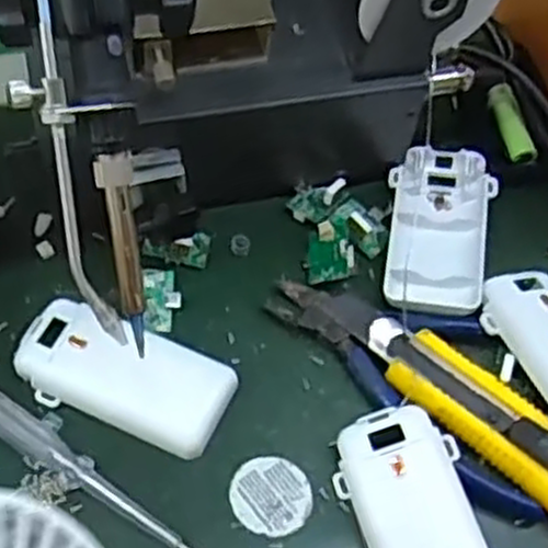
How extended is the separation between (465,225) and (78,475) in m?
0.217

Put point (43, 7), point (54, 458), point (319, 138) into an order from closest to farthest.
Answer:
point (43, 7)
point (54, 458)
point (319, 138)

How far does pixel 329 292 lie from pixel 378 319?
3.1 centimetres

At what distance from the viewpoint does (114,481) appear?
360 millimetres

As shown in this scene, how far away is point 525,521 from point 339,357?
0.105m

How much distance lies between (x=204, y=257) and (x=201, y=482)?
11.3 centimetres

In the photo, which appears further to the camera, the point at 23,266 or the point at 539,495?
the point at 23,266

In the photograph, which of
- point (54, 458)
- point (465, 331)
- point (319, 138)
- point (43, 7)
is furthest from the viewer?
point (319, 138)

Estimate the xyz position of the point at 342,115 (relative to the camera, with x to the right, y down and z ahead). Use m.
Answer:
(0.035, -0.081, 0.452)

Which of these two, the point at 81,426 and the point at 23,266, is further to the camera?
the point at 23,266

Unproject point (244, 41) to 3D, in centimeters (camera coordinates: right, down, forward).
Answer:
(-1.3, -10.7, 40.5)

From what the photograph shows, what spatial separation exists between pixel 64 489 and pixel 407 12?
0.245m

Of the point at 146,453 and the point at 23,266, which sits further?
the point at 23,266

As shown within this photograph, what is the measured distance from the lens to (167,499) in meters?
0.357

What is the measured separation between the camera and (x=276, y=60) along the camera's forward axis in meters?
0.404

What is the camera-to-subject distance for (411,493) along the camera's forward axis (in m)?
0.353

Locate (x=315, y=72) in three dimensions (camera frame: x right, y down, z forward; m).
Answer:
(0.019, -0.091, 0.402)

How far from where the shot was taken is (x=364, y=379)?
0.390 m

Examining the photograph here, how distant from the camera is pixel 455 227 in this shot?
43.2 cm

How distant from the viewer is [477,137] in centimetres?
48.0

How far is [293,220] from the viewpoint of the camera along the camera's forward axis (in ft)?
1.445

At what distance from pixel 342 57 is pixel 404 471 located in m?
0.187

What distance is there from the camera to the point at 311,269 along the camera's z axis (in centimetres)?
42.0
